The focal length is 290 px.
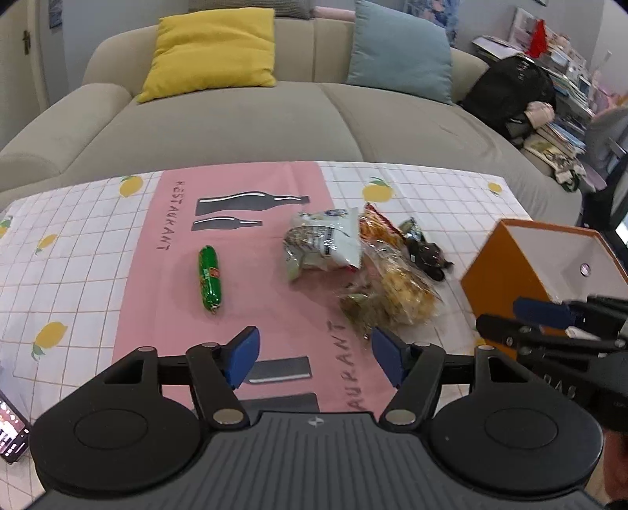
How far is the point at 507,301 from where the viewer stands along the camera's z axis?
0.928ft

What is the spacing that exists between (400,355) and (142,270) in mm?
342

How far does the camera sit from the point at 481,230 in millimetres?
468

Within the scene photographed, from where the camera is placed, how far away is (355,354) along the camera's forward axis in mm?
294

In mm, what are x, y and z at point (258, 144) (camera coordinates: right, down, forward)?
(-118, -248, 575)

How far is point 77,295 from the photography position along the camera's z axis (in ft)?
0.95

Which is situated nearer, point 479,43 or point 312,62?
point 312,62

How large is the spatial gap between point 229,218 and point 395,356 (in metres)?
0.35

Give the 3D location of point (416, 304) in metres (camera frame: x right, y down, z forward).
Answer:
(0.100, 0.041, 0.273)

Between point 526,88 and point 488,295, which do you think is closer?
point 488,295

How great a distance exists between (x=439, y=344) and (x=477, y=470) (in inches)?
11.85

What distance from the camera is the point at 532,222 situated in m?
0.31

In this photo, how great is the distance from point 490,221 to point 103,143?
907 millimetres

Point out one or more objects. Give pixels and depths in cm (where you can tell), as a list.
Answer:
- beige sofa (275, 117): 66.1 cm
- white-green bag (324, 243): 30.6 cm
- phone (12, 432)
- green sausage stick (210, 278): 31.6 cm

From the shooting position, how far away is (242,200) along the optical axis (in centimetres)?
44.2

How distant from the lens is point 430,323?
0.33m

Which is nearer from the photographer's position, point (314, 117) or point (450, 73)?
point (314, 117)

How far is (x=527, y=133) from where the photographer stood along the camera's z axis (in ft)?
2.85
